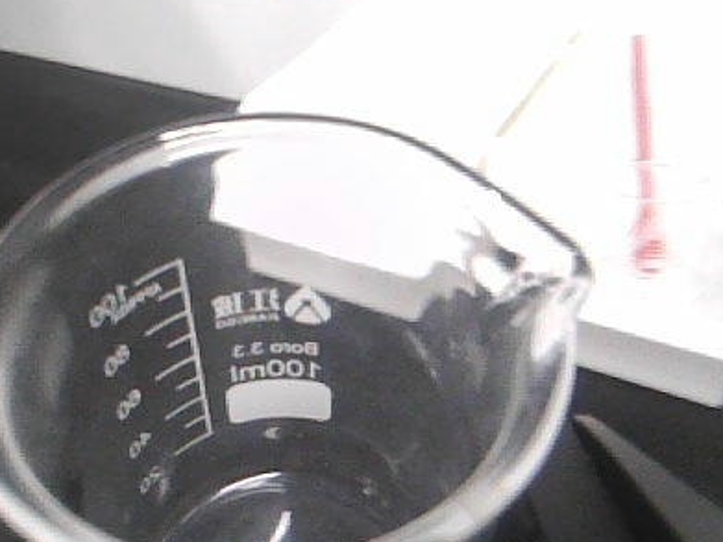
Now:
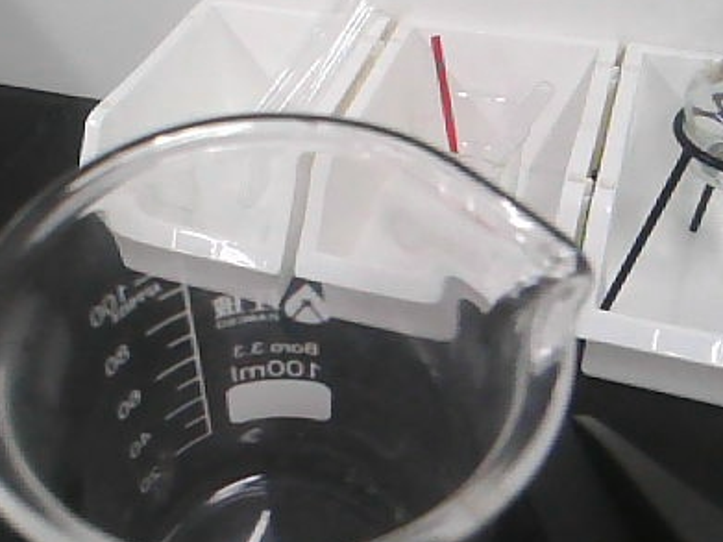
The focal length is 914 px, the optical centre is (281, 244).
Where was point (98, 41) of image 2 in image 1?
[258, 40]
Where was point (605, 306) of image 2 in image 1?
out of view
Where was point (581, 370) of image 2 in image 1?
out of view
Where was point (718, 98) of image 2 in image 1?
out of view
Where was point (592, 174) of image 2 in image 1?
out of view
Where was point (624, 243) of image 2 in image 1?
out of view
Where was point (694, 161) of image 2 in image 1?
out of view
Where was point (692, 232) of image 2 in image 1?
out of view
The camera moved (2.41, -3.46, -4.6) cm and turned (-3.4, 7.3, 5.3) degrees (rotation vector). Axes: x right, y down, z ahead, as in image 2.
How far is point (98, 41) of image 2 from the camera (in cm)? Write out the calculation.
Same point in image 1: (258, 40)
Lens distortion: small
Without the rotation = (258, 40) rotated by (3.4, -7.3, -5.3) degrees = (117, -12)
Disparity in y = -12 - 41 = -53 px
Pixels from centre = -12 - 244 = -256 px
Depth = (focal length * move down - pixels from centre * move ahead) / disparity = (914 * (-3.46) - (-256) * (-4.6)) / (-53) = (-3162.44 - 1177.6) / (-53) = -4340.04 / (-53) = 81.9 cm
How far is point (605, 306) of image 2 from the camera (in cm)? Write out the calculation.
Same point in image 1: out of view, so can't triangulate
Estimated depth: about 52.8 cm
